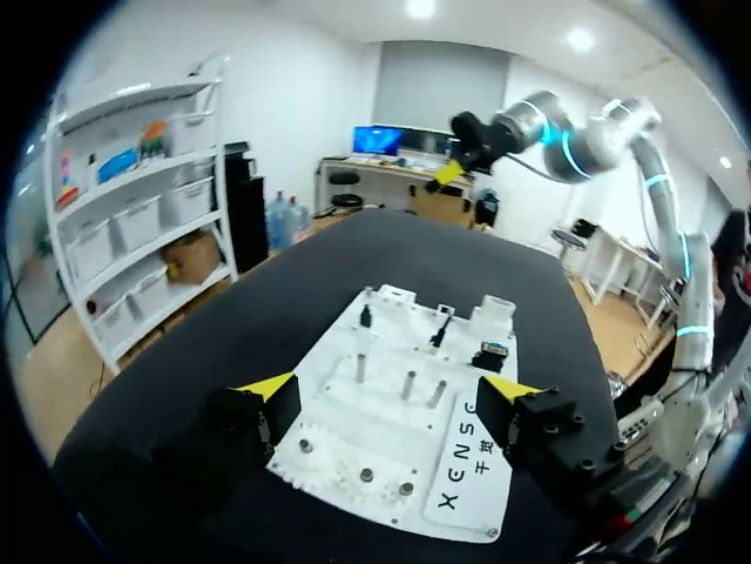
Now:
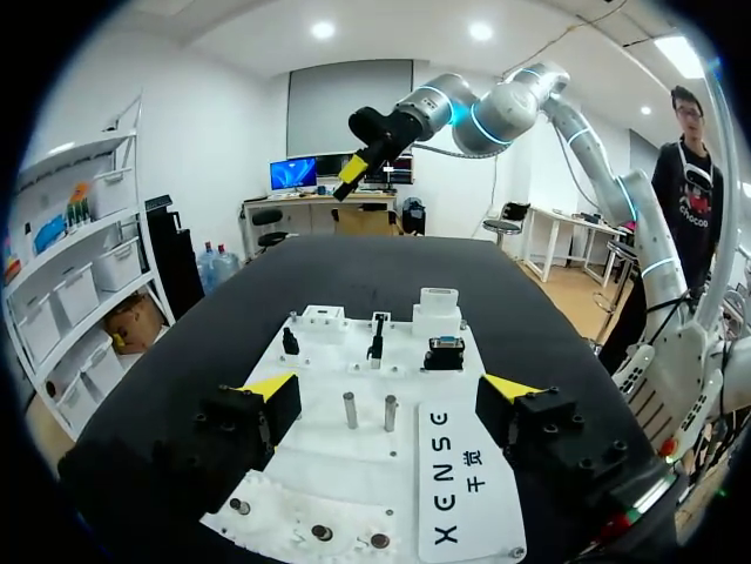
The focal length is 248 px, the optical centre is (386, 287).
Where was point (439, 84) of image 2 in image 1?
[537, 101]
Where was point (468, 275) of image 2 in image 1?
[528, 291]
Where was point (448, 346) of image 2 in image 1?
[495, 351]
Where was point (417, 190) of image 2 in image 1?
[494, 183]
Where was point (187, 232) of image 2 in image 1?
[260, 179]
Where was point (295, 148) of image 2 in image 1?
[381, 116]
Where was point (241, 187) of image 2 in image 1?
[320, 144]
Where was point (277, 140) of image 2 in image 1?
[363, 105]
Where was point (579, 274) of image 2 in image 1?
[629, 307]
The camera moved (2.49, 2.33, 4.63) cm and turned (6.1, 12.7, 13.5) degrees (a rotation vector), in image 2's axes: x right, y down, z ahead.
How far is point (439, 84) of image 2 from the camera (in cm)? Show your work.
In image 1: (537, 101)
Lens distortion: too large to triangulate
Depth by eye ~ 35.1 cm
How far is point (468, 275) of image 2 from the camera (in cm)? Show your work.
In image 1: (528, 291)
Lens distortion: too large to triangulate
Depth by eye ~ 51.1 cm
